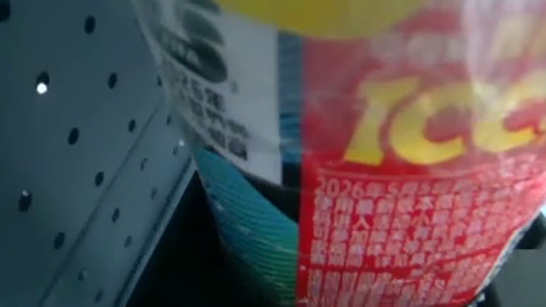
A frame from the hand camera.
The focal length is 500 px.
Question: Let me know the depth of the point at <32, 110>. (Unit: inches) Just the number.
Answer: 5.4

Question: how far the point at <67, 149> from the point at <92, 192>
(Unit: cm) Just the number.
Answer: 2.5

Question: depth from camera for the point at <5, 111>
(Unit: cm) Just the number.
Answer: 12.8

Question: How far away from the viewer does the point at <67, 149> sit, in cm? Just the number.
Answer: 15.8

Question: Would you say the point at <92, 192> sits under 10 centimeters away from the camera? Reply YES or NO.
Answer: NO

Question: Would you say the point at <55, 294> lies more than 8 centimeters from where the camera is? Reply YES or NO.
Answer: YES

